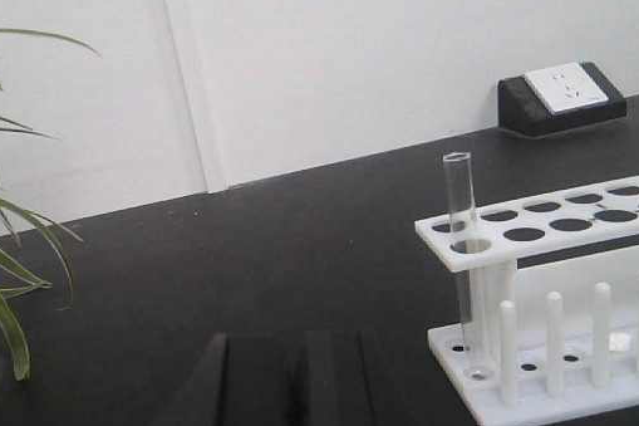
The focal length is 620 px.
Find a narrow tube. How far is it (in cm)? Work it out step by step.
Location: (600, 351)
Edges: (600, 386), (602, 283)
Apparent size = sqrt((602 - 600)^2 + (386 - 283)^2) = 103 px
True size ≈ 6.3 cm
Distance = focal length * true size / apparent size = 620 * 6.3 / 103 = 37.9 cm
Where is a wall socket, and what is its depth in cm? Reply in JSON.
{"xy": [564, 87], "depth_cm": 87.5}
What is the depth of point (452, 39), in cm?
87.3
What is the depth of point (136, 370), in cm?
46.9
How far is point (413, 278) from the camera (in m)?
0.533
